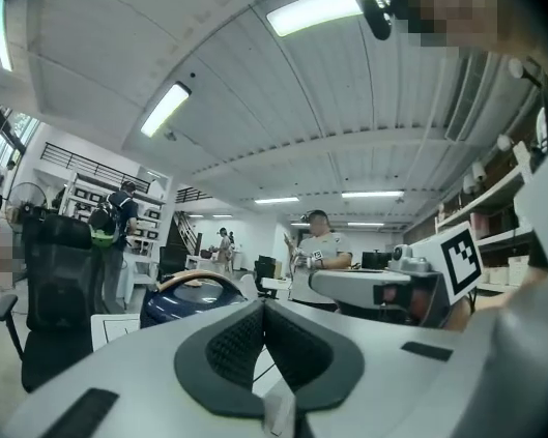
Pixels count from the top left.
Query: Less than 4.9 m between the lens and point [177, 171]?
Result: Yes.
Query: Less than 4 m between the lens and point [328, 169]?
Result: Yes.
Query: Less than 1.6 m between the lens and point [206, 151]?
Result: No.
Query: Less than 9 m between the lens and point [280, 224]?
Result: Yes.
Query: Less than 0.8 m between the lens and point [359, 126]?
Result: No.
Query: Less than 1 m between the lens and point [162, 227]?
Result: No.
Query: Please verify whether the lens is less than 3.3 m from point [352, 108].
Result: Yes.
